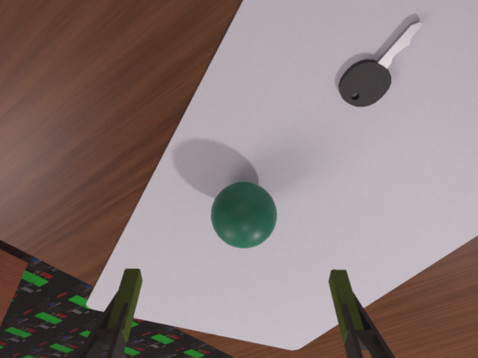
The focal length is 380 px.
Check whether the ball sits less than 3.4cm away from the jaw tips. Reply YES or NO. NO.
what's the forward distance to the key from the fingertips along the tool axis
Give it in cm. 7.8cm.
the depth at pixel (19, 27) in cm? 16.8cm.
Is it a move to the right to line the TCP up with the key? Reply YES or NO. YES.
Relative to my gripper, is pixel (19, 27) on the left or the right? Left.
Which direction, left or right, aligns the end effector with pixel (425, 177)? Right.
What is the depth value of pixel (235, 321) in cm? 37.1cm.
